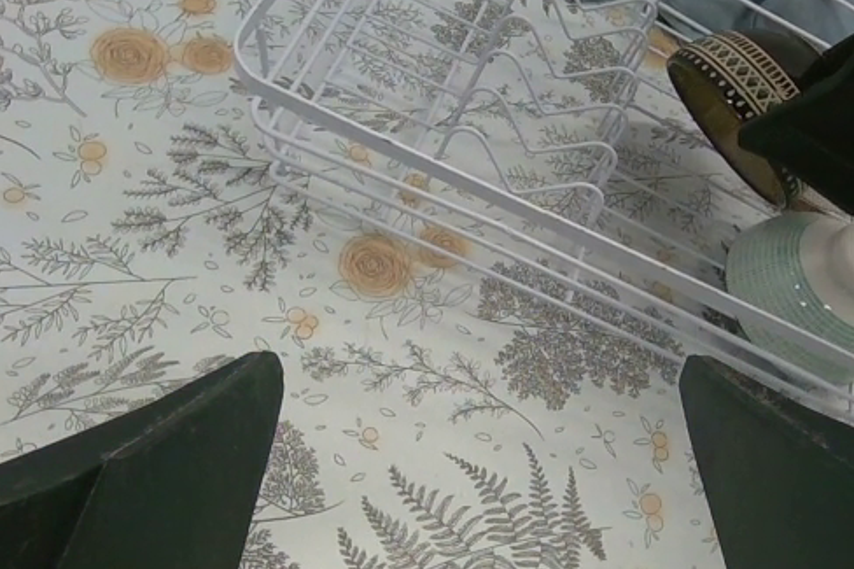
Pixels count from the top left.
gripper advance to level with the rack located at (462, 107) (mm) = 280
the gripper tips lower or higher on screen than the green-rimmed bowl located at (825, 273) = lower
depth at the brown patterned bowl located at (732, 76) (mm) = 355
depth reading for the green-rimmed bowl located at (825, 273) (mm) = 377
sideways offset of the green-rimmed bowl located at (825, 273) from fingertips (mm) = right 187
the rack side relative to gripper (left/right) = left
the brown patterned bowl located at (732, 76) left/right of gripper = right
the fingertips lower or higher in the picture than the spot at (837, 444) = higher
